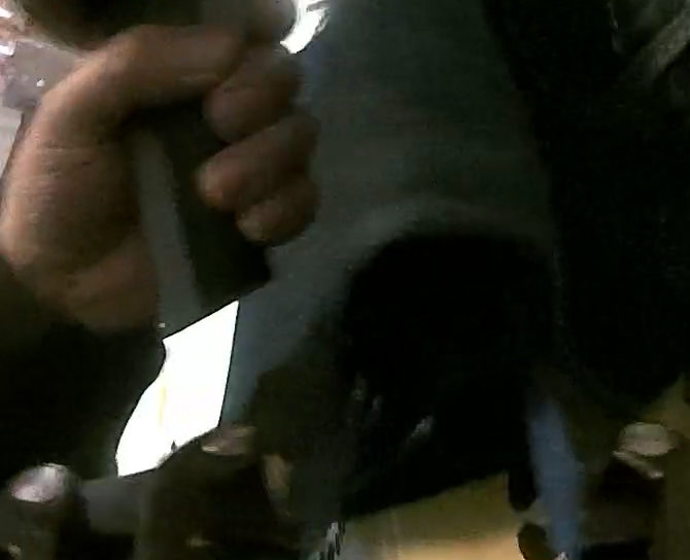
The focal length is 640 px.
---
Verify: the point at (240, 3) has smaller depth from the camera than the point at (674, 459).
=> No.
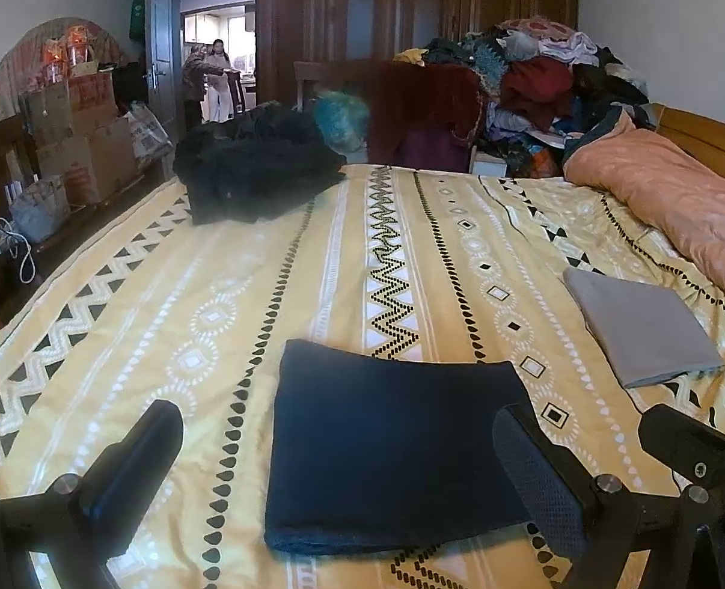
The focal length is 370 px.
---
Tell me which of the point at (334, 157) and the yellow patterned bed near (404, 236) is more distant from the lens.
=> The point at (334, 157).
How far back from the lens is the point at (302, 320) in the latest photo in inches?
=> About 22.7 inches.
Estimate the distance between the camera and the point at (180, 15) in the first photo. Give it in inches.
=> About 6.9 inches.
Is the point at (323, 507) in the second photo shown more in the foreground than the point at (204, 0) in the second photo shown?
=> Yes.
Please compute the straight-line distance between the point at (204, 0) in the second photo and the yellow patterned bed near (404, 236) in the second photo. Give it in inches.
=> About 165.2 inches.
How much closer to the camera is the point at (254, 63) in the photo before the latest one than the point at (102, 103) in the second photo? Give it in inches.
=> 45.2 inches.
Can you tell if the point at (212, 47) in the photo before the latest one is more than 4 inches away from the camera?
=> Yes.
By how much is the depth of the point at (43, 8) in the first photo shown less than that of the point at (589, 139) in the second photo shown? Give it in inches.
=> 41.5 inches.
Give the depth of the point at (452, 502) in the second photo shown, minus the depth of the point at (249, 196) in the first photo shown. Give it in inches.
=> 5.2 inches.
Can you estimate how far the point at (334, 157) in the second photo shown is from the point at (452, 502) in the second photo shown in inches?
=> About 40.7 inches.
